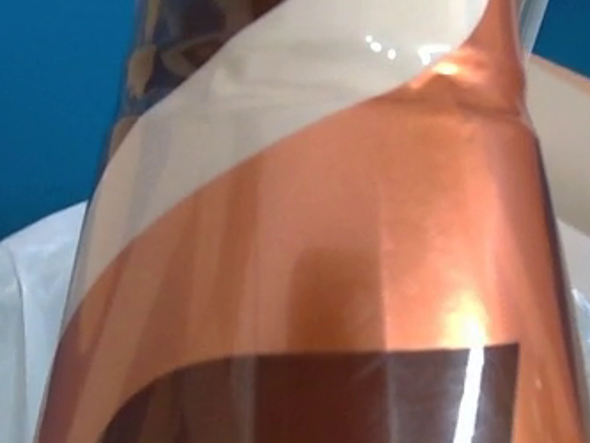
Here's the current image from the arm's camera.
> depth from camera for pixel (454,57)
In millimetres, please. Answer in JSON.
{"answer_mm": 62}
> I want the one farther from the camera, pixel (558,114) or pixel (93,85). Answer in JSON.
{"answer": "pixel (558,114)"}
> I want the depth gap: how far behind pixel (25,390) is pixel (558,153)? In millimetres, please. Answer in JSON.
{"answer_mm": 521}
